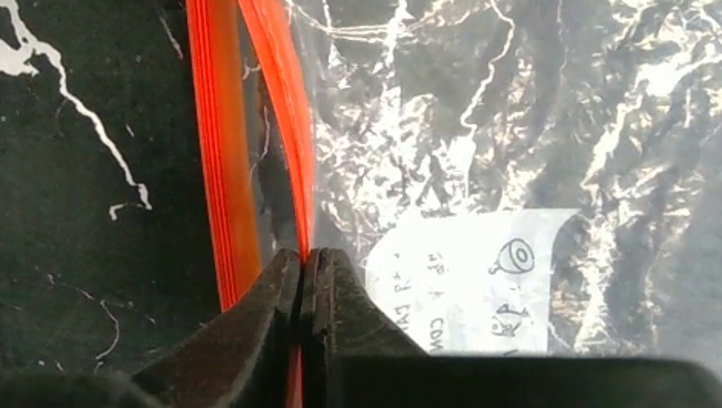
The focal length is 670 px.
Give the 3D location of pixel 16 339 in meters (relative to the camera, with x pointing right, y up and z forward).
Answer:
(-0.088, -0.035, 0.168)

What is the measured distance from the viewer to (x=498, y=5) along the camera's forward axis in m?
0.16

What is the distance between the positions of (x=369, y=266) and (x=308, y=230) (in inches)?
1.11

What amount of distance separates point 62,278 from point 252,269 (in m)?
0.05

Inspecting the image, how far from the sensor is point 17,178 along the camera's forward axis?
5.97 inches

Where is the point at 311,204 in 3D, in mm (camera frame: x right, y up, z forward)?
(-12, 0, 162)

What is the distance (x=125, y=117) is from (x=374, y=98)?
5.8cm

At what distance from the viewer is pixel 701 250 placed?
20.0 cm

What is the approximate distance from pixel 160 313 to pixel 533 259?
0.339 feet

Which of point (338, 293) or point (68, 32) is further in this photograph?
point (68, 32)

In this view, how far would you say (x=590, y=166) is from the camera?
18.1 centimetres

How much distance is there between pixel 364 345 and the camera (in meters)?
0.09

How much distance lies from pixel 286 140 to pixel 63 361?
0.284 feet

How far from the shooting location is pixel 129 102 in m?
0.15

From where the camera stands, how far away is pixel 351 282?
0.380 ft

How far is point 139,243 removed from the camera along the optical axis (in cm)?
16.4

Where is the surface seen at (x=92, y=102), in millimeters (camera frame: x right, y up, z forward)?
(-61, 23, 148)

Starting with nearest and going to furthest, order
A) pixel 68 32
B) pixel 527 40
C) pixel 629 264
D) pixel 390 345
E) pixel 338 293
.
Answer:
pixel 390 345
pixel 338 293
pixel 68 32
pixel 527 40
pixel 629 264

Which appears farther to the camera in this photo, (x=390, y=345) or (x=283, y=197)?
(x=283, y=197)

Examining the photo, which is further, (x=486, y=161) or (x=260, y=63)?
(x=486, y=161)

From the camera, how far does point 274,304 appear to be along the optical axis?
0.11 metres

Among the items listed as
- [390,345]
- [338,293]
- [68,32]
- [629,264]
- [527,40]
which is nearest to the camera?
[390,345]

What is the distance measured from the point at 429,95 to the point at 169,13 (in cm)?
6.4
